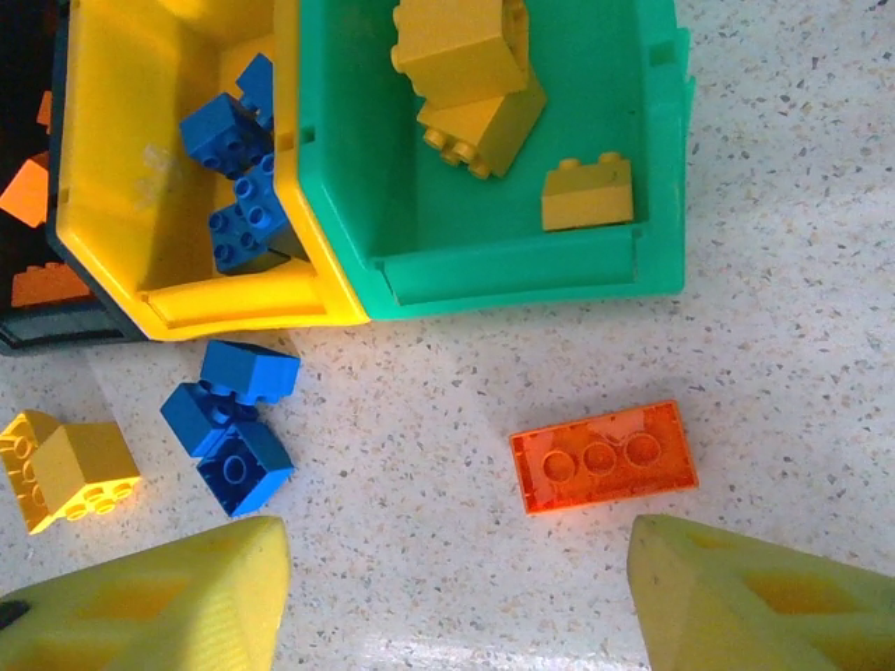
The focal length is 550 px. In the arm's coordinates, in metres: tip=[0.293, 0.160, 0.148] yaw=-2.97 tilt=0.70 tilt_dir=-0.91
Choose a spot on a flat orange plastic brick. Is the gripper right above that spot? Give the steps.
Flat orange plastic brick: at (604, 456)
Going straight down, the gripper lands at: (577, 475)
Offset right in the picture: about 0.011 m
Offset up in the picture: about 0.008 m
Picture right, in the arm's axes = (cos(yaw), sin(yaw)) = (cos(-2.97), sin(-2.97)) = (-0.985, -0.171)
Picture up, in the arm's axes = (-sin(yaw), cos(yaw)) = (0.171, -0.985)
Move = offset right * picture right + offset up * picture up = 0.011 * (-0.985, -0.171) + 0.008 * (0.171, -0.985) = (-0.009, -0.010) m
New position = tip + move = (0.293, 0.160) + (-0.009, -0.010) = (0.284, 0.150) m
Length of the move = sqrt((-0.009)^2 + (-0.010)^2) = 0.013 m
Lined up (within 0.02 m)? 0.013 < 0.02, so yes
